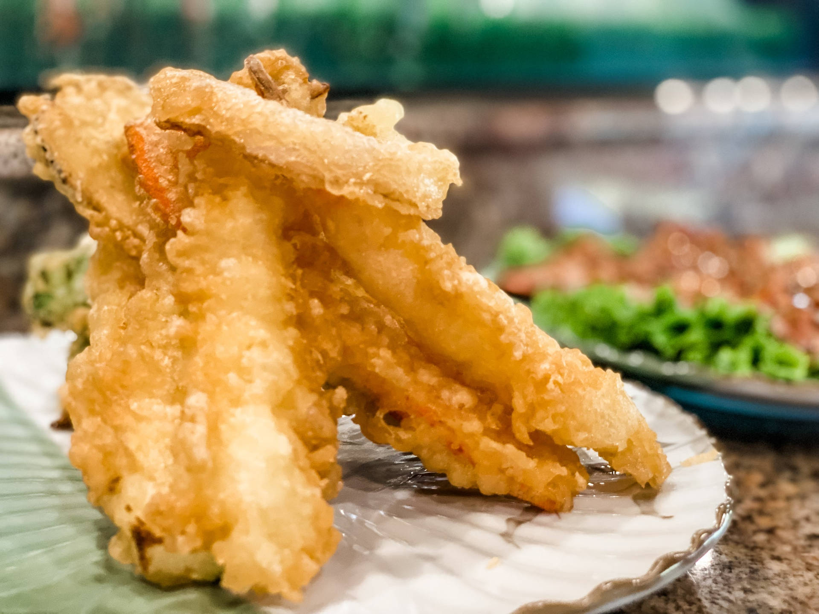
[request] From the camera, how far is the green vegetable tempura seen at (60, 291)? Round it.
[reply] approx. 28 cm
